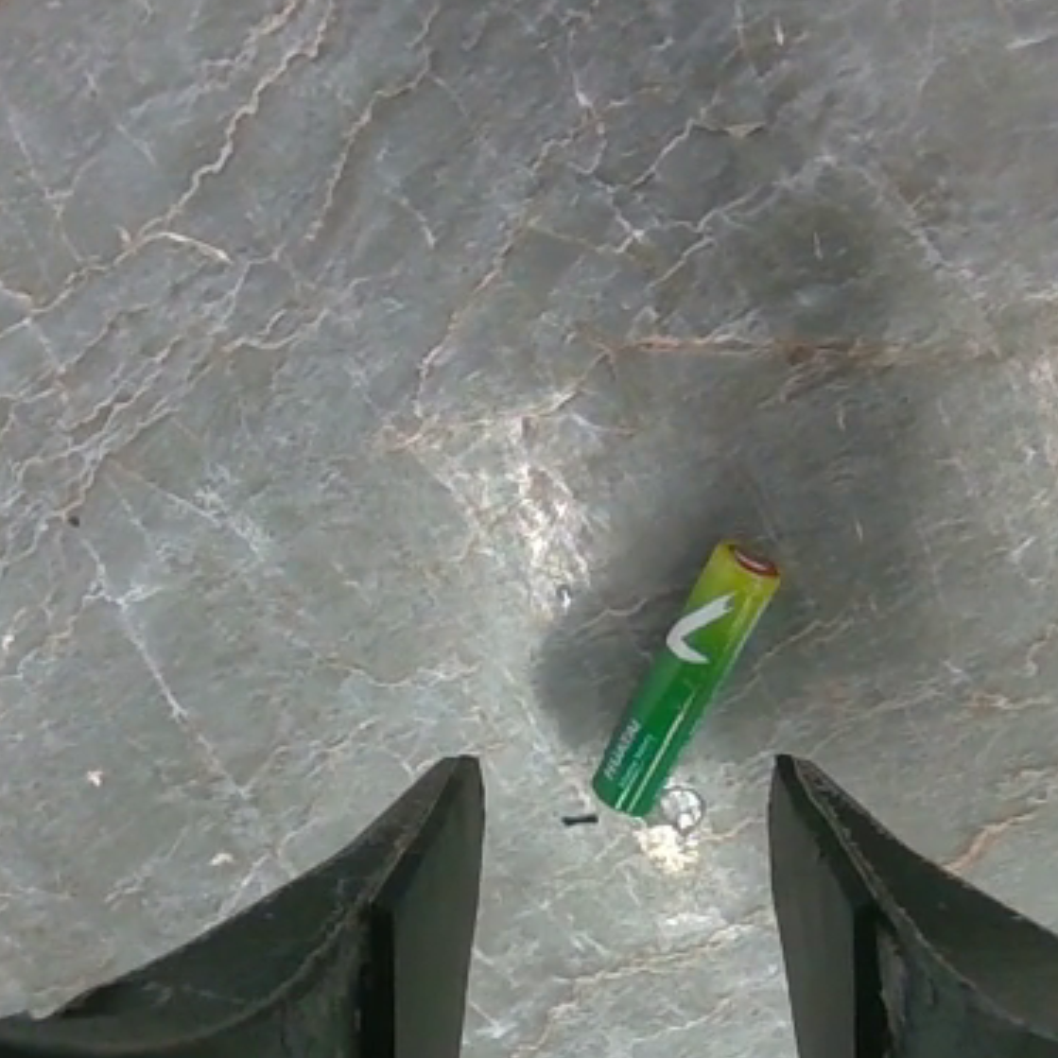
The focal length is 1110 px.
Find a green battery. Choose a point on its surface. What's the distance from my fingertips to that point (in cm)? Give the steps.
Where the fingertips would meet: at (622, 790), depth ≈ 14.9 cm
Green battery: at (736, 588), depth ≈ 15.3 cm
Ahead = object depth - fingertip depth = 15.3 - 14.9 = 0.4 cm
Right of the fingertips ≈ 1.6 cm
Down from the fingertips ≈ -2.7 cm
Distance = √(ahead² + right² + down²) = √(0.4² + 1.6² + (-2.7)²) = 3.2 cm
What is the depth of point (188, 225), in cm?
15.9
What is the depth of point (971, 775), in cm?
16.4
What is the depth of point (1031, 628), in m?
0.156
